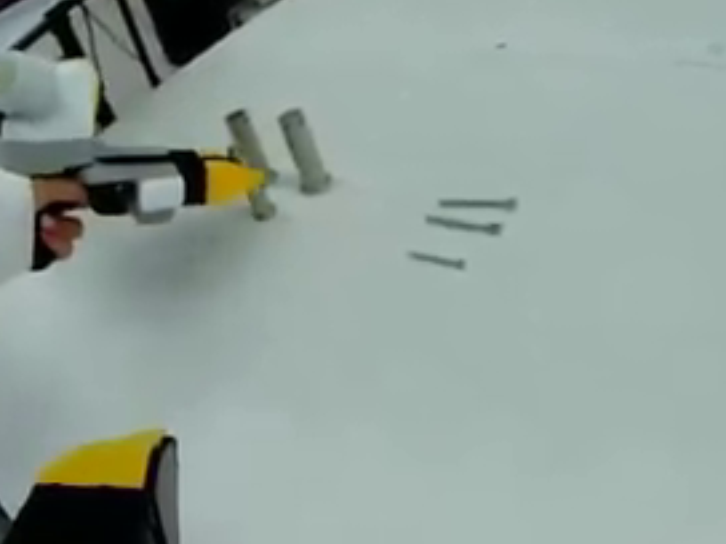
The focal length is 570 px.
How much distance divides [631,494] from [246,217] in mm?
335

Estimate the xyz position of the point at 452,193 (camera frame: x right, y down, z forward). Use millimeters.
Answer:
(62, -55, 388)

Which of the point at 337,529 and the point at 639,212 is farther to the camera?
the point at 639,212

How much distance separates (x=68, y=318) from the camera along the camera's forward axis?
41.3cm

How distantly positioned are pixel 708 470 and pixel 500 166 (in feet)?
0.849

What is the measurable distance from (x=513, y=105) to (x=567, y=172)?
0.109 meters

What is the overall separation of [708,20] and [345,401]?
52.9cm

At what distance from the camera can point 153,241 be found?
45.5cm

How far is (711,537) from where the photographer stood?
181 millimetres

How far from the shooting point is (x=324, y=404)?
0.962 ft

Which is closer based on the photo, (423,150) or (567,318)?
(567,318)

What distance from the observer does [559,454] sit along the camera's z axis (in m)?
0.234

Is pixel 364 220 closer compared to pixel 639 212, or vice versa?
pixel 639 212

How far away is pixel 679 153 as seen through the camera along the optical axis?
0.345m

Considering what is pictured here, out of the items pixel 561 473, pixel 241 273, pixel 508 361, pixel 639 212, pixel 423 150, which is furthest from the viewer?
pixel 423 150

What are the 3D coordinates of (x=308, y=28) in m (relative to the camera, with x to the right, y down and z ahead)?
(-0.085, -0.339, 0.743)

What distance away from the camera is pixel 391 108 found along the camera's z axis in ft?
1.637

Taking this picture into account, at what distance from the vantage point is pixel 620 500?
0.685 feet

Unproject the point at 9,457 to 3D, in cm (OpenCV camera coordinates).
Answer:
(-24.8, 13.5, 32.3)

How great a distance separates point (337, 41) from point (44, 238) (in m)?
0.467

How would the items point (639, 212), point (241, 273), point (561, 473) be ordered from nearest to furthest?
point (561, 473)
point (639, 212)
point (241, 273)

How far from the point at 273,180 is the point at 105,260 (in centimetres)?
16.6

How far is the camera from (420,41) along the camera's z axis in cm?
59.7
